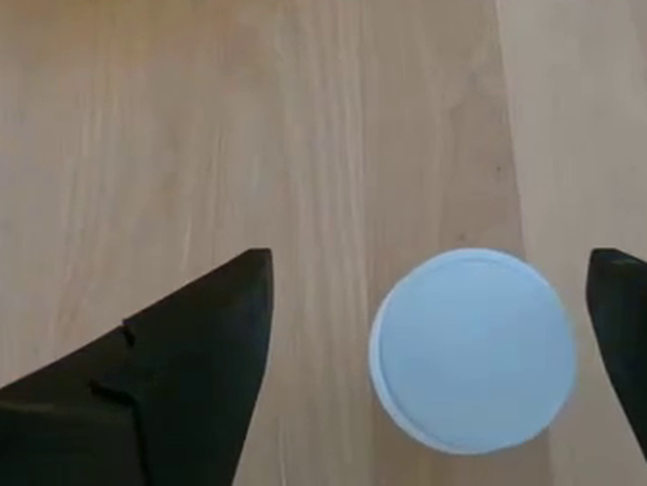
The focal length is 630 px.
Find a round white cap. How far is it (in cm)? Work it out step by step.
Position in the image: (473, 362)
Endpoints: (447, 254), (496, 450)
Size in the image = sqrt((496 - 447)**2 + (450 - 254)**2) = 202 px
True size ~ 3.5 cm
Distance from the camera = focal length * true size / size in the image = 630 * 3.5 / 202 = 10.9 cm
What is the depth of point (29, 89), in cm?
21.2
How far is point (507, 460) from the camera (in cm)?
17.0
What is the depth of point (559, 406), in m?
0.11
